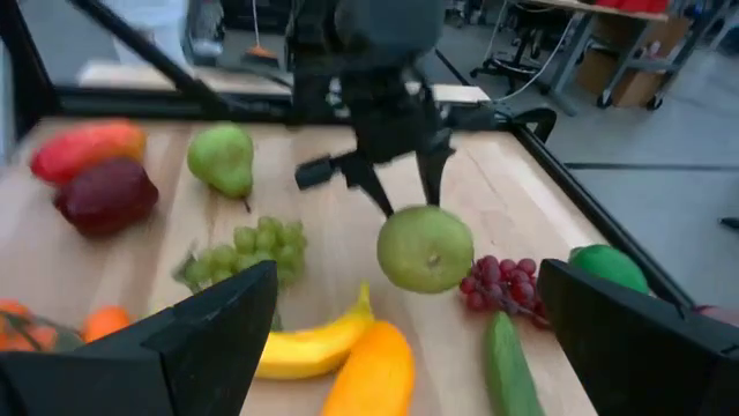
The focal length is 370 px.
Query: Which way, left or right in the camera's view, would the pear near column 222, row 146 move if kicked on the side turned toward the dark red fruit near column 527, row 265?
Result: left
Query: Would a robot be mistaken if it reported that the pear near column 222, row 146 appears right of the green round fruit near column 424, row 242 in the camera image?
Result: yes
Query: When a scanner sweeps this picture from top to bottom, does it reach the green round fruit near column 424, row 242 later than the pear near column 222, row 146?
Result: yes
